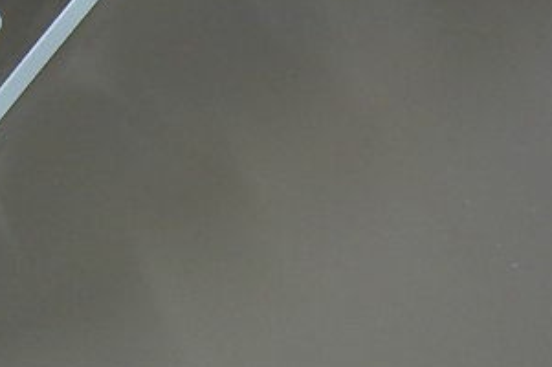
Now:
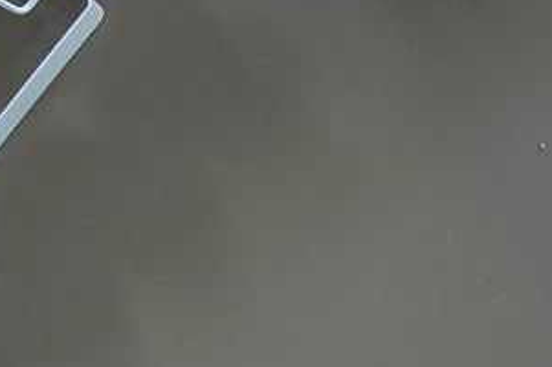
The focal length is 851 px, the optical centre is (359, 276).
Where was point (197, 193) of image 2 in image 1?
[212, 151]
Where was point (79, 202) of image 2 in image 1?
[93, 160]
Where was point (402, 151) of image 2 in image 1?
[421, 111]
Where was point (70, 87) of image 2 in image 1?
[86, 43]
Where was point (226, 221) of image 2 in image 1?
[242, 180]
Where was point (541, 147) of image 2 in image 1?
out of view
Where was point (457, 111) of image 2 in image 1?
[478, 70]
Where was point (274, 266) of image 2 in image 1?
[289, 226]
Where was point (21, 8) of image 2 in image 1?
out of view
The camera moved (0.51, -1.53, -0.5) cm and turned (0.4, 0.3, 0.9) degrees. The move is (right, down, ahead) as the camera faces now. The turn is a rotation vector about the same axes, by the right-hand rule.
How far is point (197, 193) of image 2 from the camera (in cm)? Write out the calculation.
Match in image 1: (212, 151)
Lens distortion: small
Corrected for the turn = (212, 151) rotated by (-0.4, -0.3, -0.9) degrees = (206, 159)
Disparity in y = 159 - 193 = -34 px
Pixels from centre = 159 - 276 = -117 px
Depth = (focal length * move down - pixels from centre * move ahead) / disparity = (851 * (-1.53) - (-117) * (-0.5)) / (-34) = (-1302.03 - 58.5) / (-34) = -1360.53 / (-34) = 40.0 cm
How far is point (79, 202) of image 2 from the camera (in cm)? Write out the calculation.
Match in image 1: (93, 160)
Lens distortion: small
Corrected for the turn = (93, 160) rotated by (-0.4, -0.3, -0.9) degrees = (87, 170)
Disparity in y = 170 - 202 = -32 px
Pixels from centre = 170 - 276 = -106 px
Depth = (focal length * move down - pixels from centre * move ahead) / disparity = (851 * (-1.53) - (-106) * (-0.5)) / (-32) = (-1302.03 - 53) / (-32) = -1355.03 / (-32) = 42.3 cm
